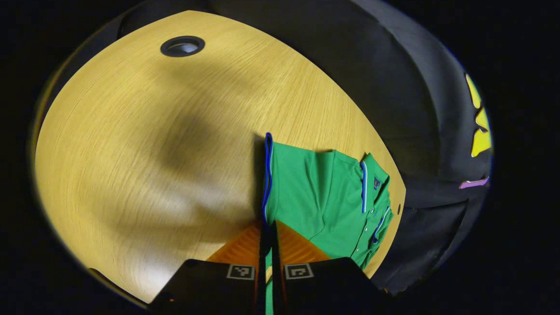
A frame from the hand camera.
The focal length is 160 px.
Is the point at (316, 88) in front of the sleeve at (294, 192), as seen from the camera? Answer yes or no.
No
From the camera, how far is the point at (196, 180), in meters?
About 0.108 m
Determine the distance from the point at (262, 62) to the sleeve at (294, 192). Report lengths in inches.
About 7.1 in
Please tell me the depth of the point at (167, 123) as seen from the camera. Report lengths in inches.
About 3.8 in
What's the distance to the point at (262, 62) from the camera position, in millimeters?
About 158 mm
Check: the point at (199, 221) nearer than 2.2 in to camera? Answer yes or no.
No
